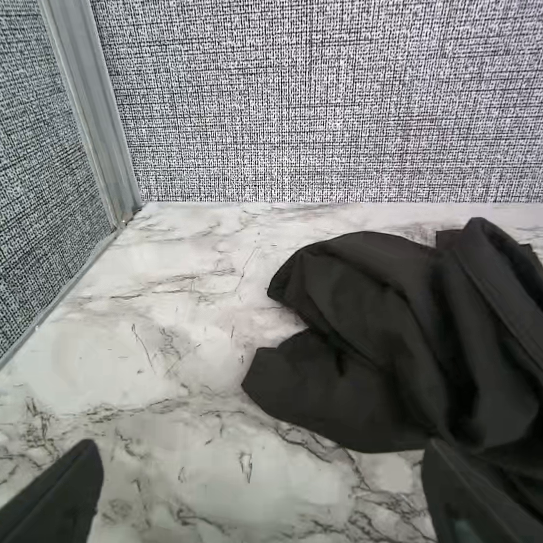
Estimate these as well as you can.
Is the closest approach of the TCP's axis to the black cloth @ x=448, y=345 within 4 cm? (yes/no)
No.

